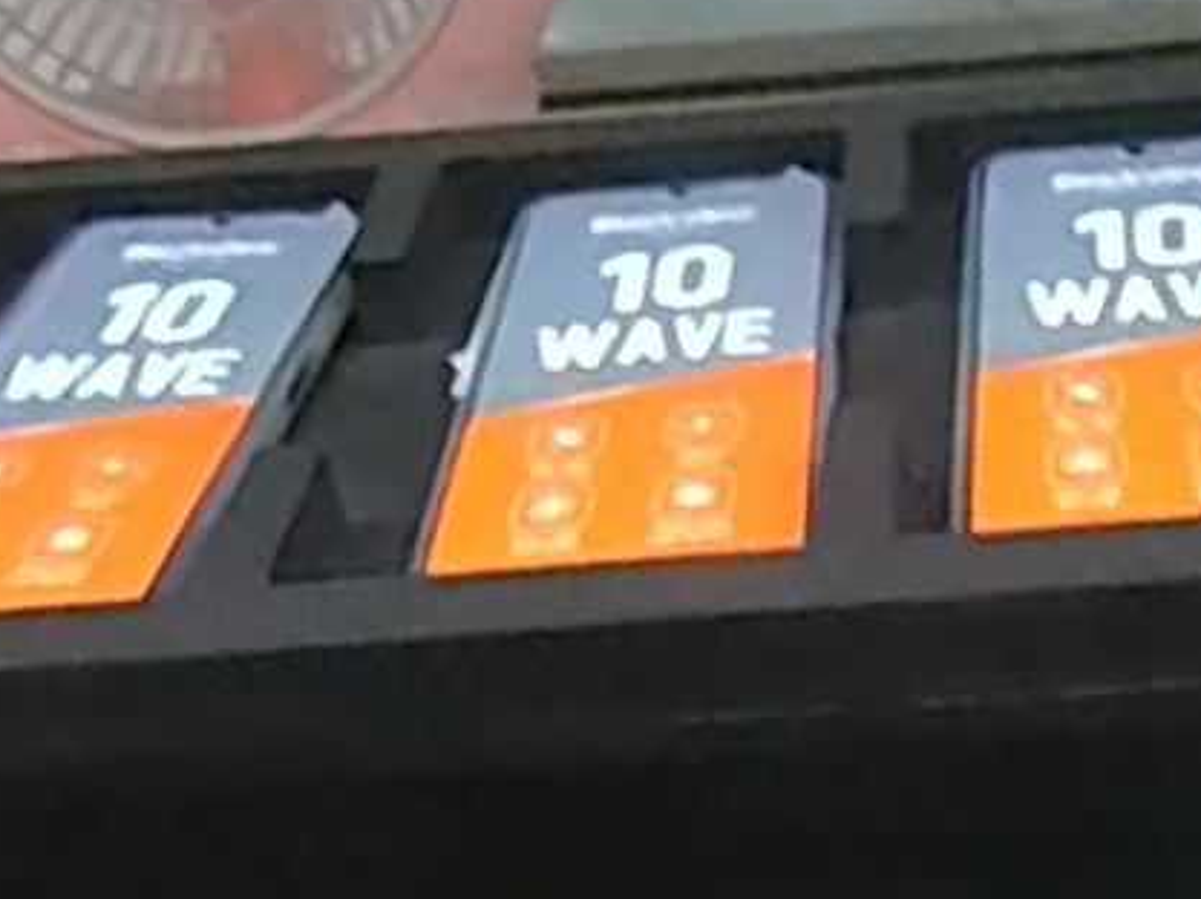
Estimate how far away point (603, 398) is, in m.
0.492
